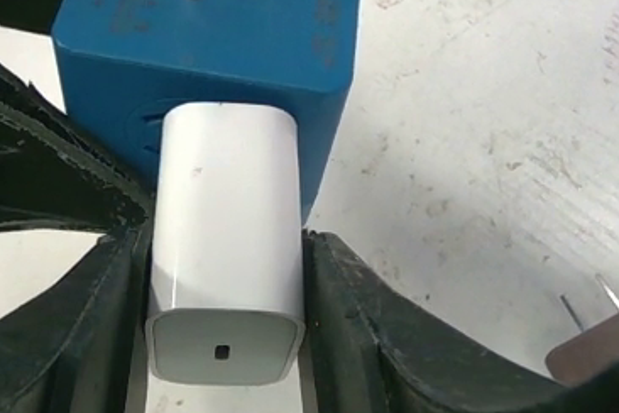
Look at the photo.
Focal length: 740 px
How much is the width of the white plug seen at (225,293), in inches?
1 in

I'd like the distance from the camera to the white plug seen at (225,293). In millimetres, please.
118 mm

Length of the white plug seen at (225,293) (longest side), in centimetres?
5 cm

